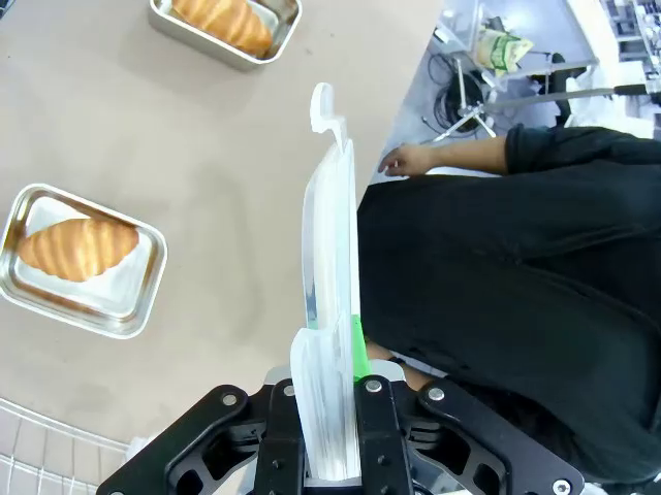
Is point [82, 67] further away from the camera than point [630, 425]? Reply YES or NO.
=> YES
depth from camera for point [44, 367]
A rough figure will do.
=> 35 cm
Camera distance of point [93, 84]? A rough figure will do.
=> 35 cm
Please verify whether the lens is less than 10 cm from point [634, 316]. Reply YES or NO.
=> NO
